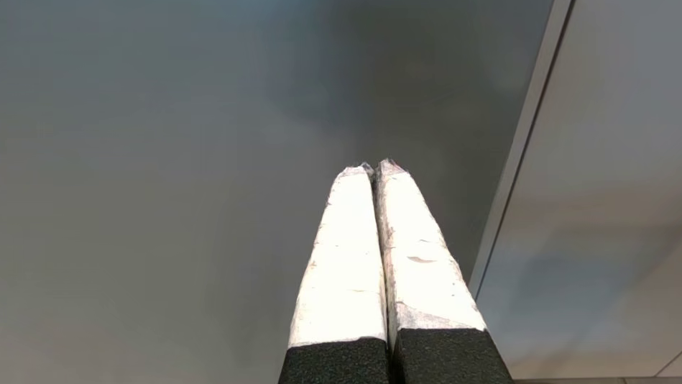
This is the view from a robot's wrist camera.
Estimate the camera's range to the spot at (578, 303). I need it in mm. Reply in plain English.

That's 570 millimeters.

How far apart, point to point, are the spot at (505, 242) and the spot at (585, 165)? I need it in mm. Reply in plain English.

114 millimeters or so.

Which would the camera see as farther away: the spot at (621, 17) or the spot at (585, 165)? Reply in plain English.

Looks like the spot at (585, 165).

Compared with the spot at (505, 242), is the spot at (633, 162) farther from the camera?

no

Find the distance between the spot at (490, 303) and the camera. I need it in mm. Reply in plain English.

Somewhere near 562 millimeters.

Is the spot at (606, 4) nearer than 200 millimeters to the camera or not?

no

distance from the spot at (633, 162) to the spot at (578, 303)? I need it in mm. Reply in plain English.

My estimate is 235 millimeters.

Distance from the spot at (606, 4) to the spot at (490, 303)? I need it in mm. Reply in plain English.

Estimated: 362 millimeters.

